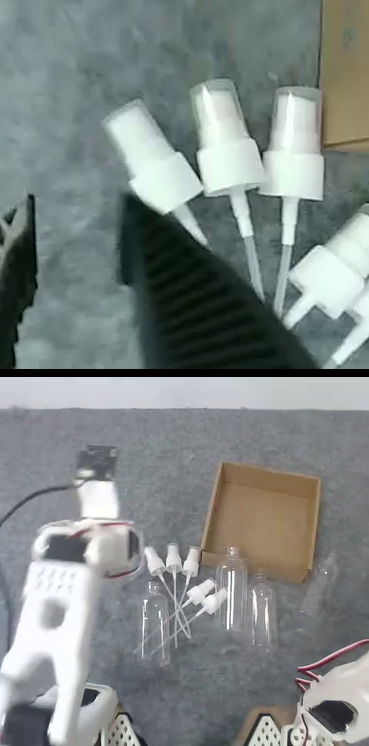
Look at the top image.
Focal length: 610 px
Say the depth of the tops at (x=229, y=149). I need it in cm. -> Seen from the camera, the tops at (x=229, y=149) lies at a depth of 23.0 cm.
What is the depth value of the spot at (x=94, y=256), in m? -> The depth of the spot at (x=94, y=256) is 0.227 m.
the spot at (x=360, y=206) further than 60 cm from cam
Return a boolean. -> False
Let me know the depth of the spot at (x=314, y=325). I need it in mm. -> Seen from the camera, the spot at (x=314, y=325) lies at a depth of 241 mm.
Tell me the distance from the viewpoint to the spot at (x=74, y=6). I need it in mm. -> The distance between the lens and the spot at (x=74, y=6) is 231 mm.
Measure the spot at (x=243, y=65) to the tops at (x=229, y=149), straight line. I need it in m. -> The segment joining the spot at (x=243, y=65) and the tops at (x=229, y=149) has a length of 0.035 m.
